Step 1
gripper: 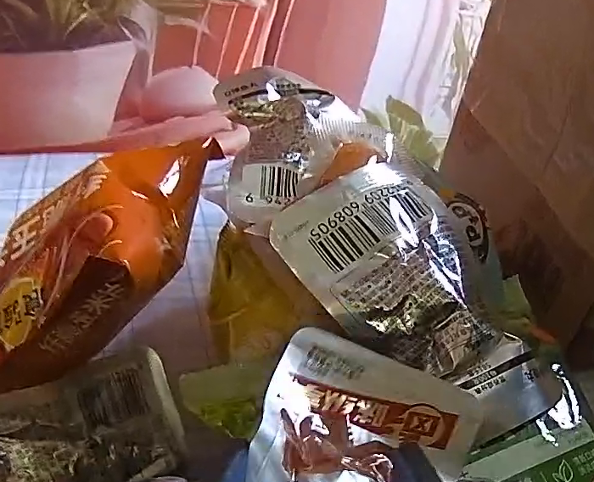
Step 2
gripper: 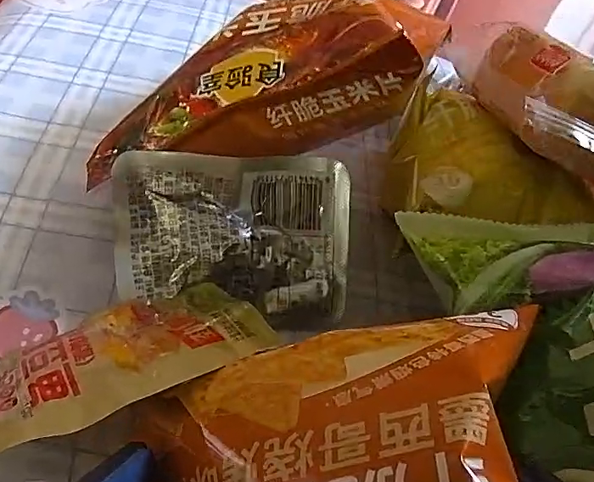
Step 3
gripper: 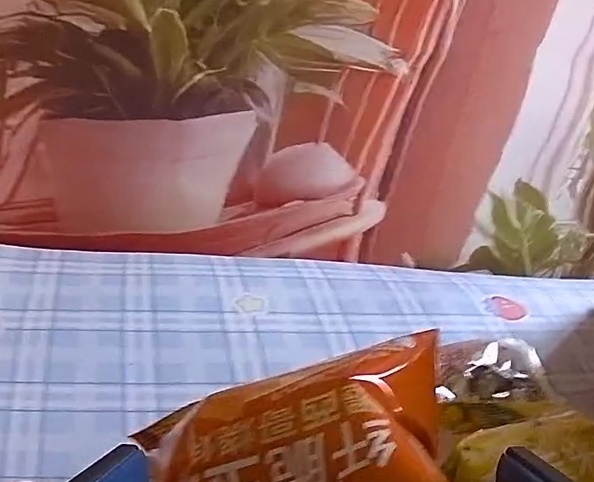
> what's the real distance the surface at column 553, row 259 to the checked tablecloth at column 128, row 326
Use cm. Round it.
52
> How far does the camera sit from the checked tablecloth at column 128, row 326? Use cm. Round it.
30
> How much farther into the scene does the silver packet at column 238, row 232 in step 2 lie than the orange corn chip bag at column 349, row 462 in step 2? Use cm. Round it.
11
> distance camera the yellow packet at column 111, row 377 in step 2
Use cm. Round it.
15
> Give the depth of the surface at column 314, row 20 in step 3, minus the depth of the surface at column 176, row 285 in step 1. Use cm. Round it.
5
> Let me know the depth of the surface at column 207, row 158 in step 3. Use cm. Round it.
41
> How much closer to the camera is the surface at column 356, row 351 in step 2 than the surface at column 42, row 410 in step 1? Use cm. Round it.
9
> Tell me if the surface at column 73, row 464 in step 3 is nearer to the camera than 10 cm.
nope
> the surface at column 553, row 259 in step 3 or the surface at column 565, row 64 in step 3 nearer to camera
surface at column 565, row 64 in step 3
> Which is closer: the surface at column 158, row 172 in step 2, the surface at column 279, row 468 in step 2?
surface at column 279, row 468 in step 2
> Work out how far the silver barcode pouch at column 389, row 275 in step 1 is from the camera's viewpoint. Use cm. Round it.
20
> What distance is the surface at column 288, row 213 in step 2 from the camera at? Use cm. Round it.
23
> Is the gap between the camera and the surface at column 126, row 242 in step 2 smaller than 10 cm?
nope
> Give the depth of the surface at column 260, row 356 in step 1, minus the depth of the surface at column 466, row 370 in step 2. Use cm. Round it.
11
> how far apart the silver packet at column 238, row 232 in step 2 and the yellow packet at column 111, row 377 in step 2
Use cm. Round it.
8
